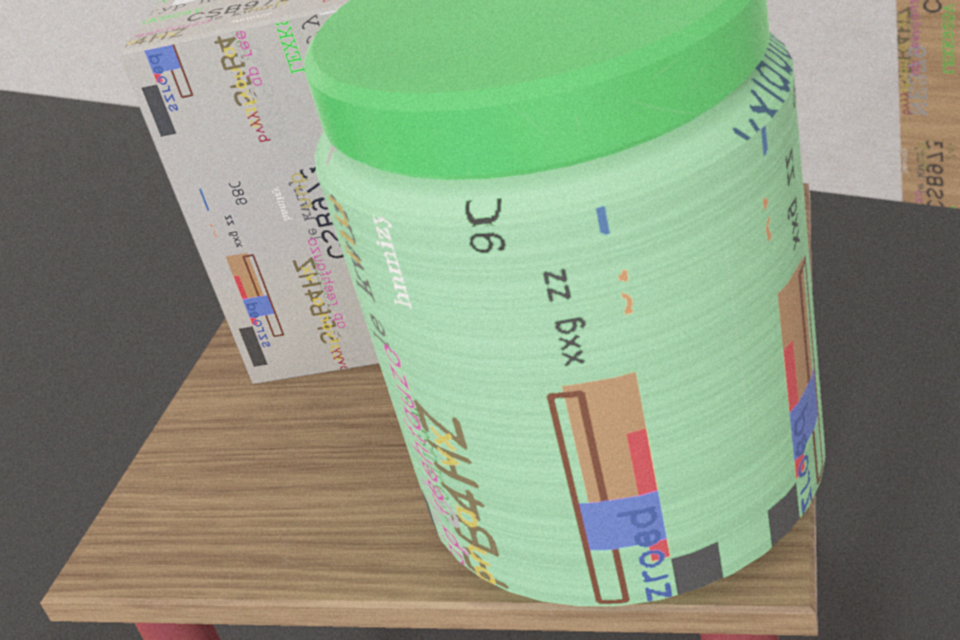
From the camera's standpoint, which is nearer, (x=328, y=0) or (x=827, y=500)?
(x=328, y=0)

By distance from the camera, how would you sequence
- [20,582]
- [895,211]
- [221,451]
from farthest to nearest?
[895,211], [20,582], [221,451]

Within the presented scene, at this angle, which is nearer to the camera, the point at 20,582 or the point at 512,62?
the point at 512,62

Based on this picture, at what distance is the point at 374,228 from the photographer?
197 millimetres

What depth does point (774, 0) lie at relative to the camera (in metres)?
2.892

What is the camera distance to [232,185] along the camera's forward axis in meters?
0.295

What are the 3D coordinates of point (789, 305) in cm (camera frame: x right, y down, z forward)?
(5.5, -0.3, 21.2)

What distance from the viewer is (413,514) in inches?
10.71

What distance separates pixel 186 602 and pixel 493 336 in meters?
0.113

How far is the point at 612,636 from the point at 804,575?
0.174 m

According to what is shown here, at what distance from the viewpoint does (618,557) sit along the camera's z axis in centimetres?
22.1

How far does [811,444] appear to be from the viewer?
23.5 centimetres

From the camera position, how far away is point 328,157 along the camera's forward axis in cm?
21.2

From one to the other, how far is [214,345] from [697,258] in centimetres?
19.8

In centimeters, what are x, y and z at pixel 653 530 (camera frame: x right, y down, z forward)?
(3.2, 3.8, 21.8)

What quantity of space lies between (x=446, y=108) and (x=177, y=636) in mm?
170

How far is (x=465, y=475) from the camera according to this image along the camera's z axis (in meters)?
0.223

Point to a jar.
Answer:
(581,279)
